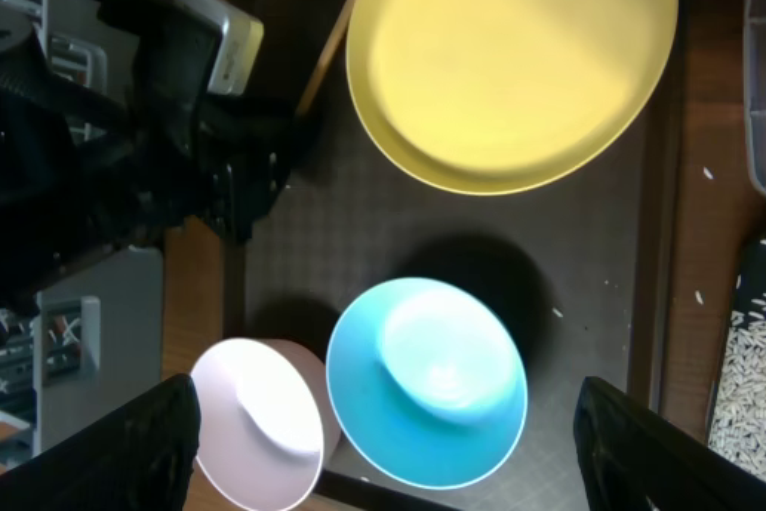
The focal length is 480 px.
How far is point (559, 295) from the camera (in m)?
0.281
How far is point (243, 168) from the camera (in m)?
0.264
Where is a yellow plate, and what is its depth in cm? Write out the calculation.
Position in the image: (505, 65)
Endpoints: (350, 85), (654, 85)
Apparent size = 654 − 350 = 304 px
Actual size ≈ 17.5 cm
Depth = focal length × actual size / apparent size = 480 × 17.5 / 304 = 27.6 cm
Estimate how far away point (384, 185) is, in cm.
32.5
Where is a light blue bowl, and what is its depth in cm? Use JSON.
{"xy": [425, 378], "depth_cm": 31.6}
